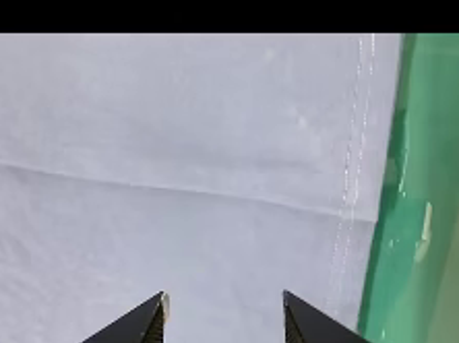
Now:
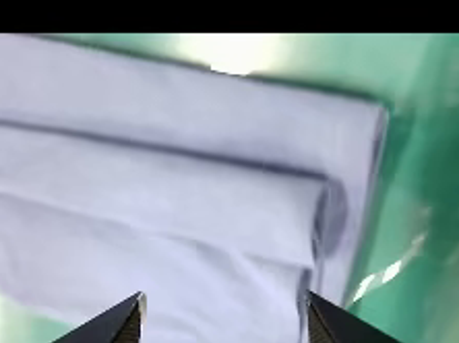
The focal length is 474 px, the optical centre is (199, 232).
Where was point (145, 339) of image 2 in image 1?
[185, 332]
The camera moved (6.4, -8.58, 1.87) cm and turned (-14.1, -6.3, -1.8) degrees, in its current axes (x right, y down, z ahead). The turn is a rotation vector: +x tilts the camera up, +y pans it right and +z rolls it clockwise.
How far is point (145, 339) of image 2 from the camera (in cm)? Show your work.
Match in image 1: (185, 332)
Lens distortion: small
Corrected for the turn = (185, 332) rotated by (14.1, 6.3, 1.8) degrees = (236, 214)
Shift in y = 214 − 339 = -125 px
Pixels from centre = 214 − 232 = -18 px
Depth = (focal length × move down − pixels from centre × move ahead) / shift = (474 × (-8.58) − (-18) × 1.87) / (-125) = (-4066.92 − (-33.66)) / (-125) = -4033.26 / (-125) = 32.3 cm
